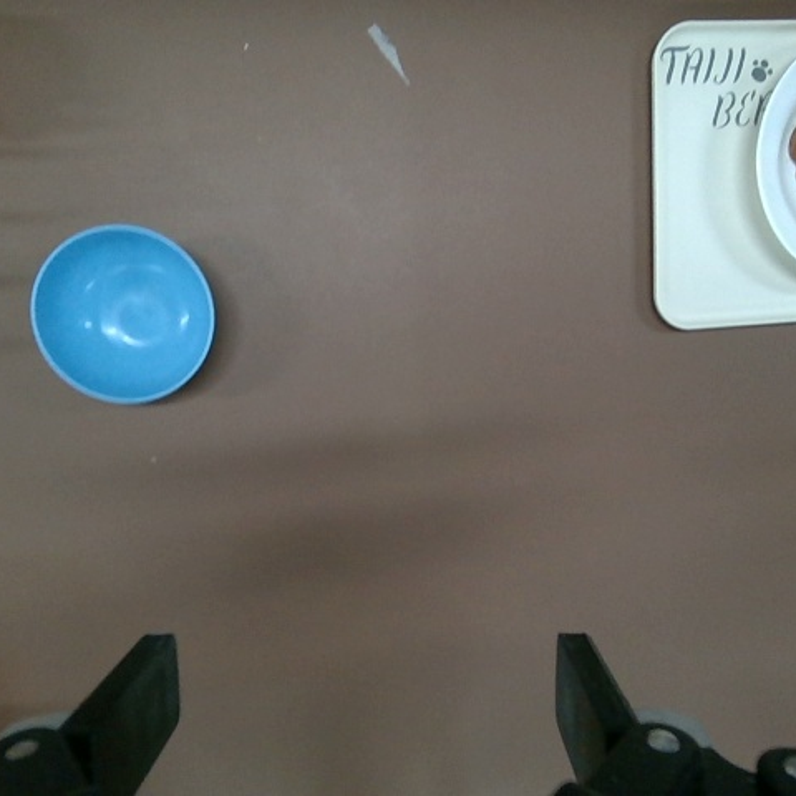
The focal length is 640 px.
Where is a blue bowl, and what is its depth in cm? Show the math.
Position in the image: (123, 299)
Opposite edges: (32, 314), (213, 314)
Apparent span = 213 - 32 = 181 px
Real span ≈ 13.3 cm
Depth = focal length × real span / apparent span = 640 × 13.3 / 181 = 47.0 cm
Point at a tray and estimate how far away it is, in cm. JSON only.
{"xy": [723, 269], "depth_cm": 59.1}
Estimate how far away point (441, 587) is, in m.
0.60
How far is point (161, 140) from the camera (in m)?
0.52
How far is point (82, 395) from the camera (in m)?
0.54
